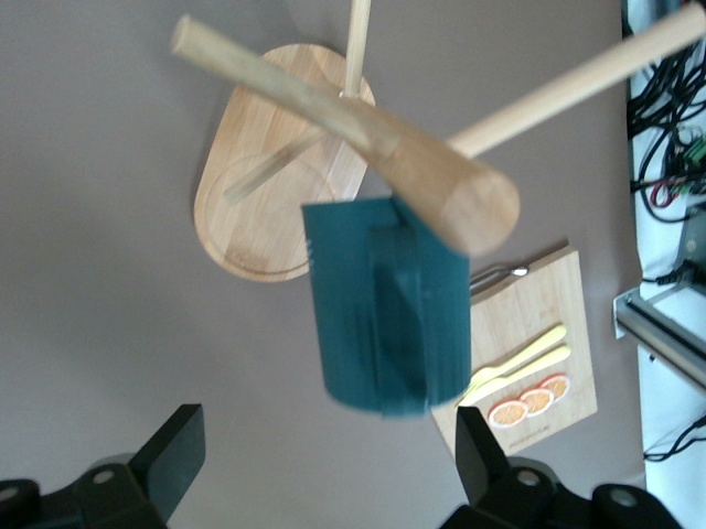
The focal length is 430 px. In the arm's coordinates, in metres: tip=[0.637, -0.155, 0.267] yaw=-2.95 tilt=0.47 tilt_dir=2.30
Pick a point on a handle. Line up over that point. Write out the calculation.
Handle: at (675, 32)
Spot straight below the gripper: (270, 207)
Offset right in the picture ≈ 0.117 m
Offset up in the picture ≈ 0.133 m
Picture right, in the arm's axes = (cos(yaw), sin(yaw)) = (cos(-2.95), sin(-2.95)) = (-0.982, -0.190)
Picture up, in the arm's axes = (-sin(yaw), cos(yaw)) = (0.190, -0.982)
Move = offset right · picture right + offset up · picture up = 0.117 · (-0.982, -0.190) + 0.133 · (0.190, -0.982) = (-0.090, -0.153) m
Goal = tip + move = (0.637, -0.155) + (-0.090, -0.153) = (0.547, -0.308) m
Length of the move = √((-0.090)² + (-0.153)²) = 0.178 m
Lined up already (within 0.02 m)? 0.178 ≥ 0.02, so no
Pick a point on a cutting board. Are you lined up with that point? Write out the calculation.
Cutting board: at (515, 311)
Spot straight below the gripper: (270, 207)
Offset right in the picture ≈ 0.279 m
Offset up in the picture ≈ -0.162 m
Picture right, in the arm's axes = (cos(yaw), sin(yaw)) = (cos(-2.95), sin(-2.95)) = (-0.982, -0.190)
Picture up, in the arm's axes = (-sin(yaw), cos(yaw)) = (0.190, -0.982)
Move = offset right · picture right + offset up · picture up = 0.279 · (-0.982, -0.190) + (-0.162) · (0.190, -0.982) = (-0.305, 0.106) m
Goal = tip + move = (0.637, -0.155) + (-0.305, 0.106) = (0.332, -0.049) m
Length of the move = √((-0.305)² + 0.106²) = 0.323 m
Lined up (within 0.02 m)? 0.323 ≥ 0.02, so no
